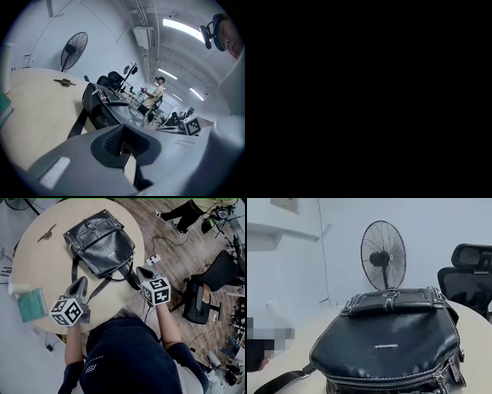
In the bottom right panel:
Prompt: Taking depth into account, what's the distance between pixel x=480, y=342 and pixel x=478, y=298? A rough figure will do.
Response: 798 mm.

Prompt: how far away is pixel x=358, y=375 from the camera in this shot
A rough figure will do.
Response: 171 mm.

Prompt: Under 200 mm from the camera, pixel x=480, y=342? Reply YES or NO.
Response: NO.

